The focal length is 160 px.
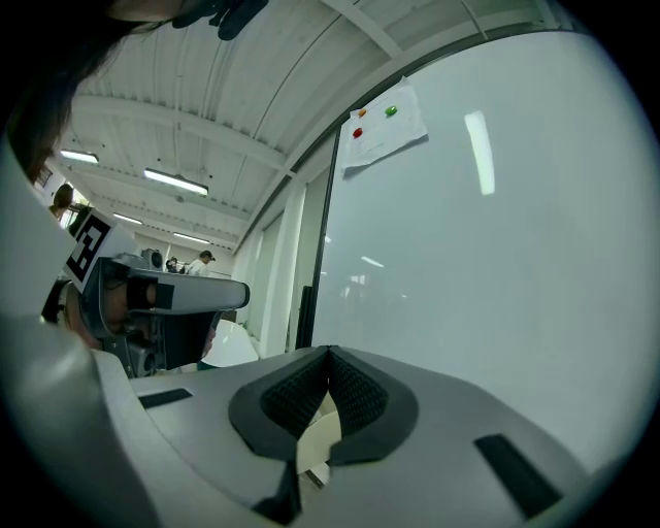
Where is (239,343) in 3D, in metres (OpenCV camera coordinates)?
(-1.111, 0.929, 1.653)

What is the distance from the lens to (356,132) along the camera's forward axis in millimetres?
326

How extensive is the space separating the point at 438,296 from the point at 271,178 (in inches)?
106.64

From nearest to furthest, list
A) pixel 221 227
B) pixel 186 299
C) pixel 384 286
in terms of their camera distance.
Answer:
pixel 186 299 < pixel 384 286 < pixel 221 227

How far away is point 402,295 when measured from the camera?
0.565ft

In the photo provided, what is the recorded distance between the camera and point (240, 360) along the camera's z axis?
53.13 inches

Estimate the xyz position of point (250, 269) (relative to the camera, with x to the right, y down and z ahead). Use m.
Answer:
(-1.666, 0.027, 3.036)

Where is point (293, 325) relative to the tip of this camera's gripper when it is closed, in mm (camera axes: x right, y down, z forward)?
(-371, 533, 1420)

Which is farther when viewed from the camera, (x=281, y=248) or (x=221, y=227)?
(x=221, y=227)

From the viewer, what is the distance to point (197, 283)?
10.1 cm

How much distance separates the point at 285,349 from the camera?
1.568 m

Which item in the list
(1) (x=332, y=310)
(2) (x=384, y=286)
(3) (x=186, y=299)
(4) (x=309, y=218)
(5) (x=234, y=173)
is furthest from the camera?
(5) (x=234, y=173)

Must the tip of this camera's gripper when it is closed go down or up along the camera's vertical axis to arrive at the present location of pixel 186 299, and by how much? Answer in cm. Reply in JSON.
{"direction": "up", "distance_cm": 2.9}

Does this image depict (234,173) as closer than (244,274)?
Yes

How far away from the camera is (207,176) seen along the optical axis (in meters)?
2.024

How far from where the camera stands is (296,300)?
60.68 inches

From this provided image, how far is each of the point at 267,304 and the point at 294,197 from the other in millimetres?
1304

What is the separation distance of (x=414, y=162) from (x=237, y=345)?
7.078 feet

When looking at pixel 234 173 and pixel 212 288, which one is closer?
pixel 212 288

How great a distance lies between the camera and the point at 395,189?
21.1 cm

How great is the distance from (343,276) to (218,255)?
6.203 metres

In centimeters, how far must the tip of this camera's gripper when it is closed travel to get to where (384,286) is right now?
12.1

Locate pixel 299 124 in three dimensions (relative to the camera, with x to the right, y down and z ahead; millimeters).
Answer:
(-334, -1573, 1326)

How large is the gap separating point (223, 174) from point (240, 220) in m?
1.310

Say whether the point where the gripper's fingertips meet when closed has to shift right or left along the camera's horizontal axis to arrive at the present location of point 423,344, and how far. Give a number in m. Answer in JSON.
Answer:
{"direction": "right", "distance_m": 0.105}

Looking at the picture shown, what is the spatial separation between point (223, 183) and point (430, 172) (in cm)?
318.2

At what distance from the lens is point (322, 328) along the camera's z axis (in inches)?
10.52
